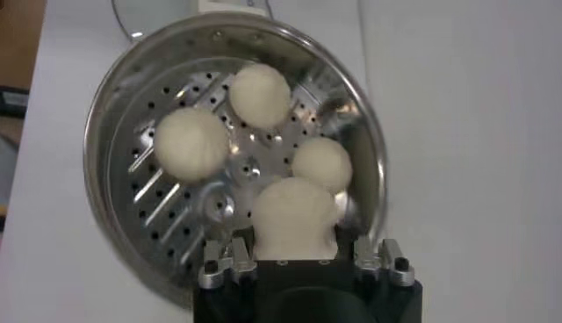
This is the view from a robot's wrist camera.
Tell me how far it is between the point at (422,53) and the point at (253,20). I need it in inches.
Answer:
Straight line: 14.8 inches.
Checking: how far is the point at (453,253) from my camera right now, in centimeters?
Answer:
Estimated at 45.8 centimeters.
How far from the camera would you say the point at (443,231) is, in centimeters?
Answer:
Approximately 47.8 centimeters.
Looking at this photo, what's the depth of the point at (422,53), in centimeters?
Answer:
Maybe 54.1 centimeters.
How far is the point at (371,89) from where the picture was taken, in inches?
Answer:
I'd say 25.9 inches.
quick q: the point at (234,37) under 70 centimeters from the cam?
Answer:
Yep
